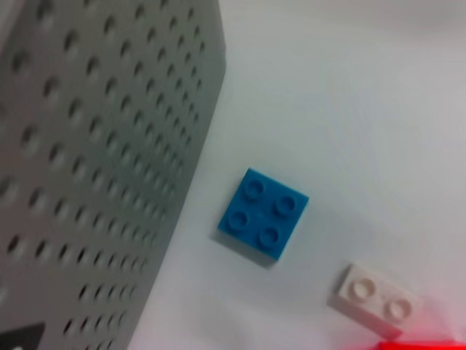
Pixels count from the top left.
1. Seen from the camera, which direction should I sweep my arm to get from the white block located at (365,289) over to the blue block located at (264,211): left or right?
left
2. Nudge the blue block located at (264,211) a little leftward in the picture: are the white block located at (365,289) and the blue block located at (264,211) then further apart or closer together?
further apart
